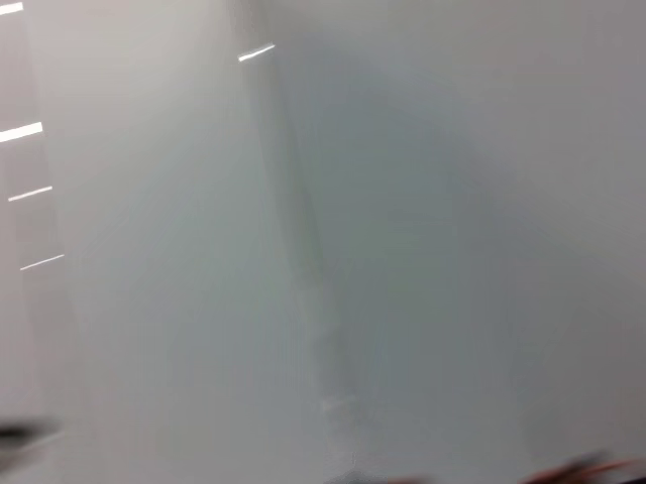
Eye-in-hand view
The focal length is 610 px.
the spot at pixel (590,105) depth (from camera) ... 57.8 centimeters
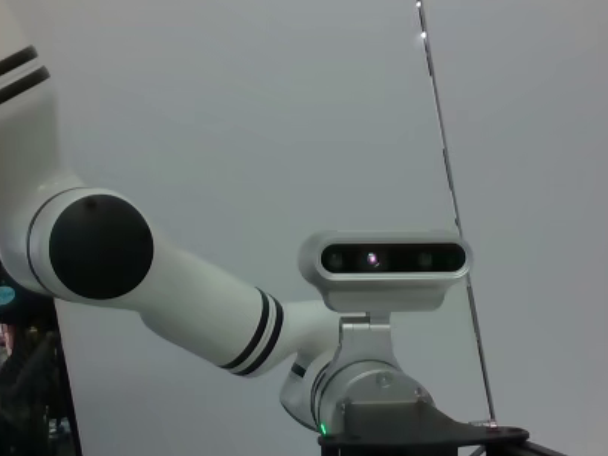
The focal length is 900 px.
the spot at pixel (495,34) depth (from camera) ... 83.4 centimeters
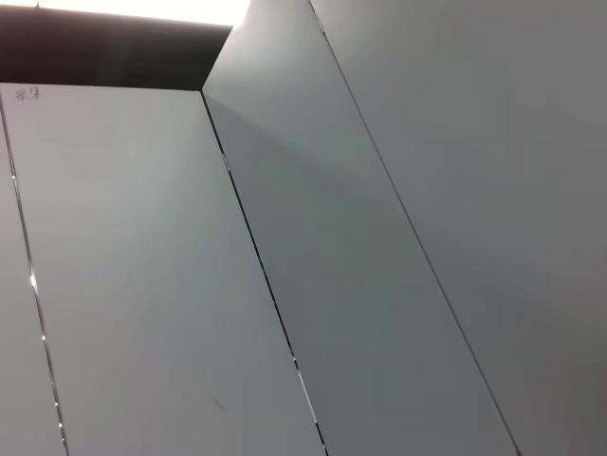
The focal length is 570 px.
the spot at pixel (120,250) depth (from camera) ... 101.3 centimeters
